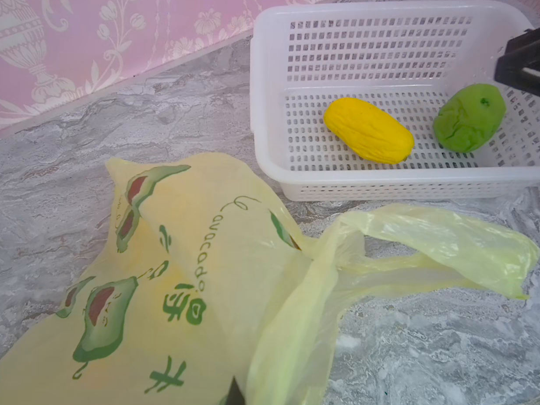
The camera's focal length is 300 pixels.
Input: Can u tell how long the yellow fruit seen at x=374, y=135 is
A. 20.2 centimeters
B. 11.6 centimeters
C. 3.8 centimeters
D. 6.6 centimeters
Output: B.
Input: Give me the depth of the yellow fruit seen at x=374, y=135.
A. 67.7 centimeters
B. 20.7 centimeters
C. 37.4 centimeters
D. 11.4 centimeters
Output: C.
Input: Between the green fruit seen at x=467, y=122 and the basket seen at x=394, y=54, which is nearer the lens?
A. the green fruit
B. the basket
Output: A.
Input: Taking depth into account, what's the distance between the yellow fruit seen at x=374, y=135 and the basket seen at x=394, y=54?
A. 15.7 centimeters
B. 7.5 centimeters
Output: A.
